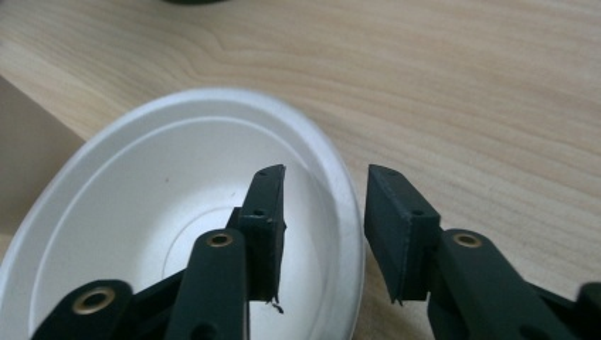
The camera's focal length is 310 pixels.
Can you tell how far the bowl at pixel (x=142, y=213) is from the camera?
152 mm
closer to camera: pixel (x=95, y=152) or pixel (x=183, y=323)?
pixel (x=183, y=323)
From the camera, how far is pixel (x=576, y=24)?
154 mm
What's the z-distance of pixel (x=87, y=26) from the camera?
274 mm
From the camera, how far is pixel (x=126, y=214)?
147 mm
